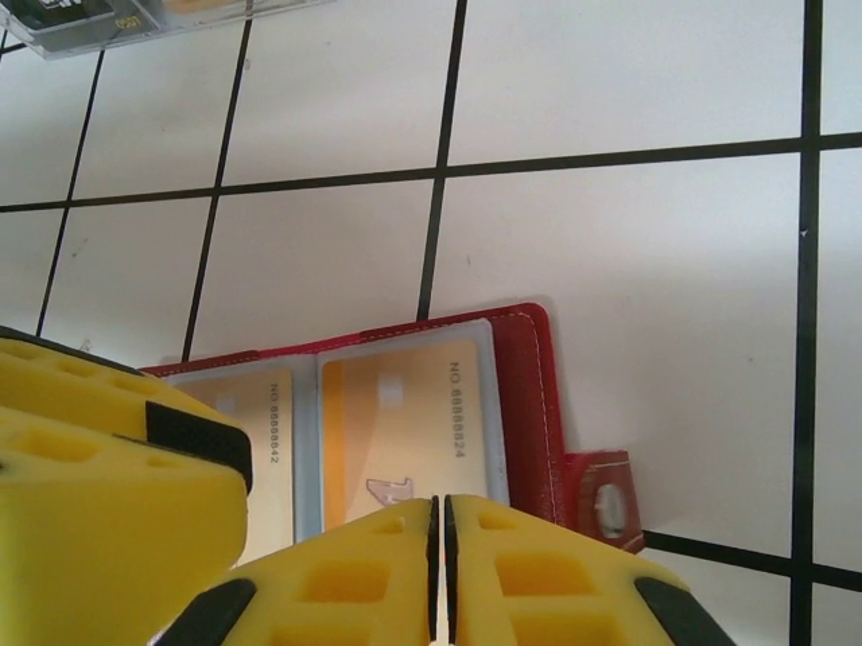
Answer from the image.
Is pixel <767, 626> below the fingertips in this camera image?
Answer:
Yes.
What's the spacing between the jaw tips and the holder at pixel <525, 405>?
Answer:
It measures 58 mm.
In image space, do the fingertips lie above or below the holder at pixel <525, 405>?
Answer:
The fingertips appear below the holder at pixel <525, 405> in the picture.
